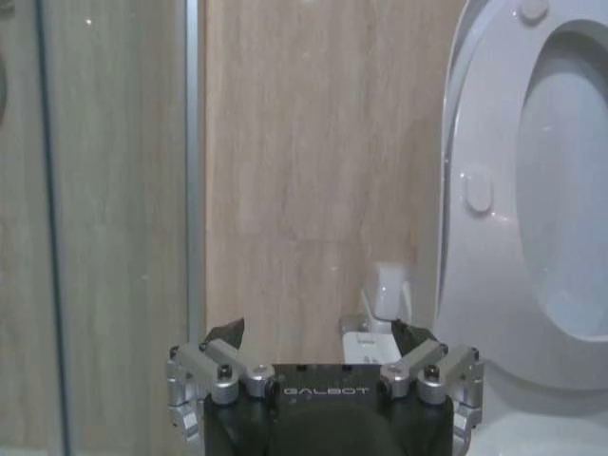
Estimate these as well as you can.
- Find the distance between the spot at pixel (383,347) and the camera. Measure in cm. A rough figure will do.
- approximately 52 cm
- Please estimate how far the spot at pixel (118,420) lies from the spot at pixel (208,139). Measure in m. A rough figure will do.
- approximately 0.55 m
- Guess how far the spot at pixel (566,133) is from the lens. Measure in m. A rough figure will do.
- approximately 0.44 m
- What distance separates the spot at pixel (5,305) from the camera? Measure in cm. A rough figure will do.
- approximately 75 cm
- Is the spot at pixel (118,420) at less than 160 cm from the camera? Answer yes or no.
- yes
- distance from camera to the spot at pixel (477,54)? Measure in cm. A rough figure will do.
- approximately 40 cm
